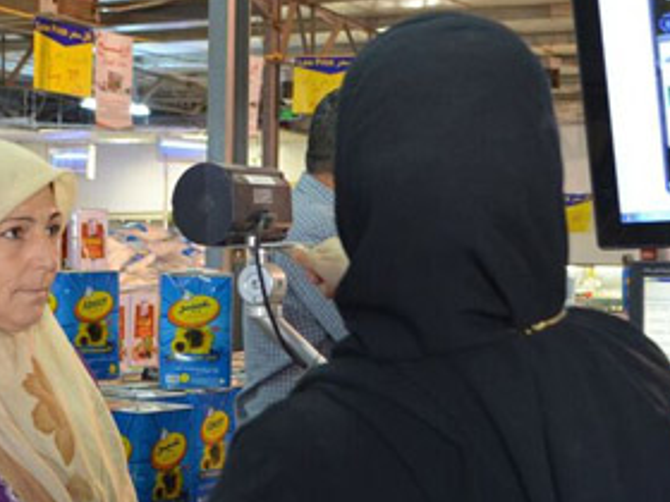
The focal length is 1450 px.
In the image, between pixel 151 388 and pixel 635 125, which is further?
pixel 151 388

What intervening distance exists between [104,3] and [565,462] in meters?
9.98

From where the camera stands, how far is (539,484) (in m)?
1.10

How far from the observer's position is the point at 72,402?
7.67 ft

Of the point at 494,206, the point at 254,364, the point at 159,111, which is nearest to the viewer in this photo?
the point at 494,206

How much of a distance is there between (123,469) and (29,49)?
44.1 feet

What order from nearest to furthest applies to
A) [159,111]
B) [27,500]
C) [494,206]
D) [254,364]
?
[494,206] → [27,500] → [254,364] → [159,111]

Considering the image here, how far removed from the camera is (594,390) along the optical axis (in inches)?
46.9

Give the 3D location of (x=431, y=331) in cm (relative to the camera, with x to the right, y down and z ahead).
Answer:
(7, 6, 112)

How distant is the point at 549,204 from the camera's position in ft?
3.81

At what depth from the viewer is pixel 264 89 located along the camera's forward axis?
6574 mm

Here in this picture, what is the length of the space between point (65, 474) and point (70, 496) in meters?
0.04

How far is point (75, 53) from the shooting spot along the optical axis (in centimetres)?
926

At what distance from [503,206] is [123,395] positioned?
2.42m

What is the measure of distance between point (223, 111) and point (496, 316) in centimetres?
206

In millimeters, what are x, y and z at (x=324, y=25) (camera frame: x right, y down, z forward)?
(-104, -2053, 13282)

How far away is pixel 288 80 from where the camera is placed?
622 inches

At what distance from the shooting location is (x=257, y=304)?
85.8 inches

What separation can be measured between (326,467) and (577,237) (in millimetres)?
4713

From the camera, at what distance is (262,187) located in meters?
2.07

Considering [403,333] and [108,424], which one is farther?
[108,424]

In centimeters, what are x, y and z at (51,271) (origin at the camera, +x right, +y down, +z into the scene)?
(-45, 3, 228)
